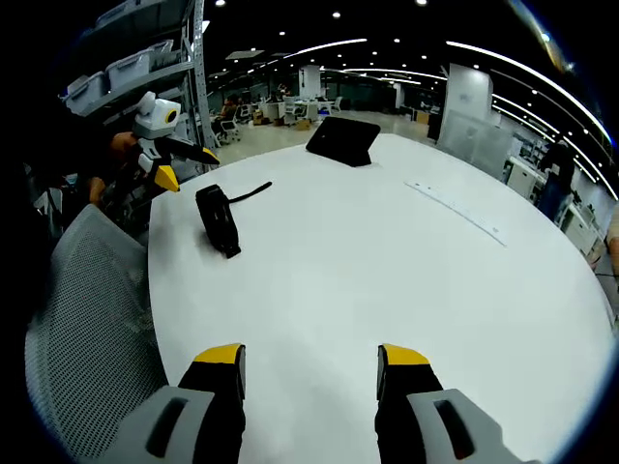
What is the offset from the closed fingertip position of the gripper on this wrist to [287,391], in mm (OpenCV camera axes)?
(-26, 73, 29)

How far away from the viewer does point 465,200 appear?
1.252ft

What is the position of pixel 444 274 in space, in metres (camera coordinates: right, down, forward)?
(0.185, 0.040, 0.241)

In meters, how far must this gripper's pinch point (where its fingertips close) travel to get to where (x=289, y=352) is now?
0.08

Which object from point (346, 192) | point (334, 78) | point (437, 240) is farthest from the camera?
point (334, 78)

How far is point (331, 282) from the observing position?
24.5 cm

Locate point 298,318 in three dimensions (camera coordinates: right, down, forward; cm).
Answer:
(-1.4, 7.9, 21.2)

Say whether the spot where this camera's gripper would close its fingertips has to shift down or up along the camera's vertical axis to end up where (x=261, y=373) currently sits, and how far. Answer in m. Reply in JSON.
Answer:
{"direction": "down", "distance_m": 0.063}

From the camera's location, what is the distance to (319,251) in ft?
0.93

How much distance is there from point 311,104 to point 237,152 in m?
2.12

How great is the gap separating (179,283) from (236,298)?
10.0 cm

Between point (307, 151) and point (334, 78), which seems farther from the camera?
point (334, 78)

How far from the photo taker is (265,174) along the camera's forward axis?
1.584 ft

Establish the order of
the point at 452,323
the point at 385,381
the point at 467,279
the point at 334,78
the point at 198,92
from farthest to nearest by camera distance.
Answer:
the point at 334,78
the point at 198,92
the point at 467,279
the point at 452,323
the point at 385,381

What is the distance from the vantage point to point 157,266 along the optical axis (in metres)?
0.27

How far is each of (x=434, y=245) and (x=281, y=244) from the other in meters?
0.24

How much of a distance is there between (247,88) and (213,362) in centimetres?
629.2

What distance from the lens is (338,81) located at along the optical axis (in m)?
4.43

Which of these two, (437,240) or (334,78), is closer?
(437,240)

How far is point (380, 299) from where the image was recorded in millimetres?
224

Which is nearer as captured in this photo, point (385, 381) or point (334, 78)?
point (385, 381)

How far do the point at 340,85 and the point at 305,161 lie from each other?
5.95 m

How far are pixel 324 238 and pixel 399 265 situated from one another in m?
0.12

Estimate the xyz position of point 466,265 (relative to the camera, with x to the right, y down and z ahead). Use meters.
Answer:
(0.238, 0.031, 0.248)

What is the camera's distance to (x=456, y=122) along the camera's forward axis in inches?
32.36

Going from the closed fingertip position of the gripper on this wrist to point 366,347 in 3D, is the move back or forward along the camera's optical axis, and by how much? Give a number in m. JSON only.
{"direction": "forward", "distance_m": 0.058}

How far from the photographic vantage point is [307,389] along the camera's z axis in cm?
15.6
